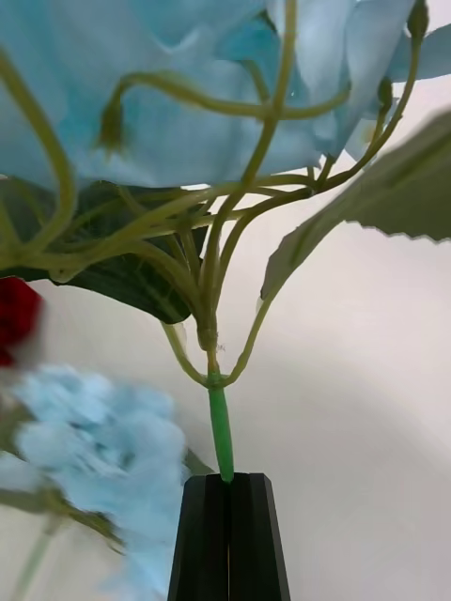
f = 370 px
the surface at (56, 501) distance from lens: 29 cm
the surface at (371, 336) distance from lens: 25 cm
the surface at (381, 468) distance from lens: 24 cm
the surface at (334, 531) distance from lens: 24 cm
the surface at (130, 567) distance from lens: 22 cm
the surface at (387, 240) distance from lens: 26 cm
